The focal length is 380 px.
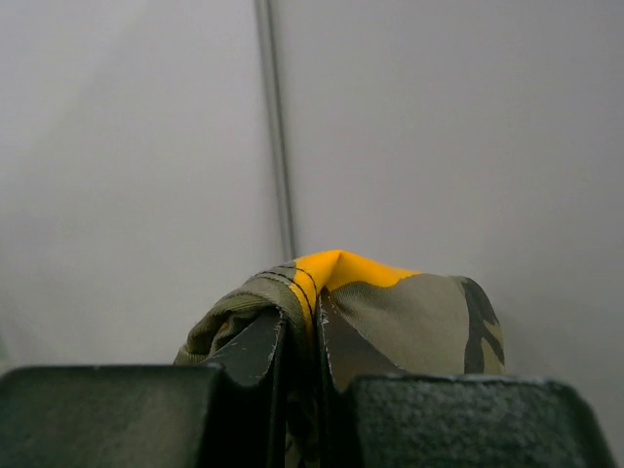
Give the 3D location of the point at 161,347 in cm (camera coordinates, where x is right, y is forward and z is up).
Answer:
(-32.7, 82.6, -24.0)

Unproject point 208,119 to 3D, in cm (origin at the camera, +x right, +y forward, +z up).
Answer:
(-19.7, 72.1, 22.3)

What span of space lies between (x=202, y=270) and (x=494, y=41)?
65.4 cm

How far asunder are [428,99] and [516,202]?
0.167 metres

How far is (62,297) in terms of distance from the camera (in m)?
0.714

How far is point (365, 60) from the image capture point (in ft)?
1.800

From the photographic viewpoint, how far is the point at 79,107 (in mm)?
632

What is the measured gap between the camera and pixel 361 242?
649mm

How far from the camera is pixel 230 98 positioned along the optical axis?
28.58 inches

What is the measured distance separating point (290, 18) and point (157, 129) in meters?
0.310

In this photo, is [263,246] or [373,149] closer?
[373,149]

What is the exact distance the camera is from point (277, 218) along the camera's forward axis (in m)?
0.846

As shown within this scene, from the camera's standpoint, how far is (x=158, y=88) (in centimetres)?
67.1

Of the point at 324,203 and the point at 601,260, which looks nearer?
the point at 601,260

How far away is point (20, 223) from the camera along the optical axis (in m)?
0.649

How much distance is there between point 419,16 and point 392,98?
103mm

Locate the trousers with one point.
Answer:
(390,312)
